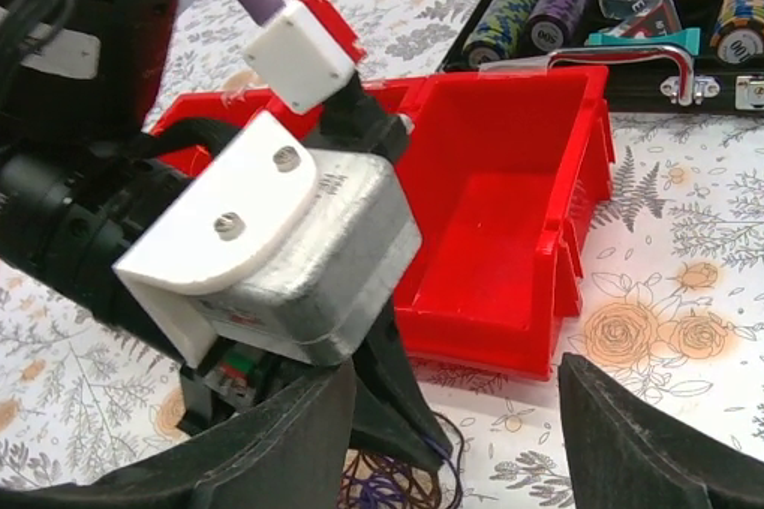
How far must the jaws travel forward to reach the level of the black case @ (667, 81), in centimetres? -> 27.1 centimetres ahead.
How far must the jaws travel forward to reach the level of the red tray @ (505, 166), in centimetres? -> 25.9 centimetres ahead.
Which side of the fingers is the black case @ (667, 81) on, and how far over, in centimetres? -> Around 13.5 centimetres right.
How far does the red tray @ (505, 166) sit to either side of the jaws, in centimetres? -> Just about 3.2 centimetres right.
